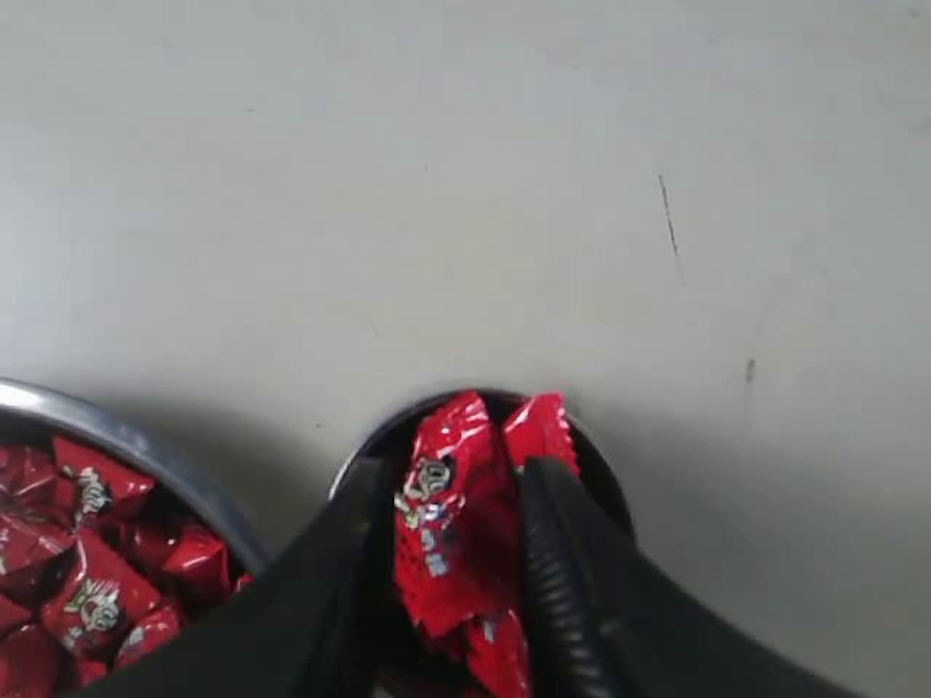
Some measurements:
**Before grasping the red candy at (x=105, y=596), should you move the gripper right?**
no

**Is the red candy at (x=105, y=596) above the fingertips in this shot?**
no

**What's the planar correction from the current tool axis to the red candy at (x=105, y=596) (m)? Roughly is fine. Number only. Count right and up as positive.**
[-0.10, -0.07]

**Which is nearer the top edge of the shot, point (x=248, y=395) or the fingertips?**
point (x=248, y=395)

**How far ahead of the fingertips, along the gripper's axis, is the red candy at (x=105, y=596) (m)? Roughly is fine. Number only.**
0.06

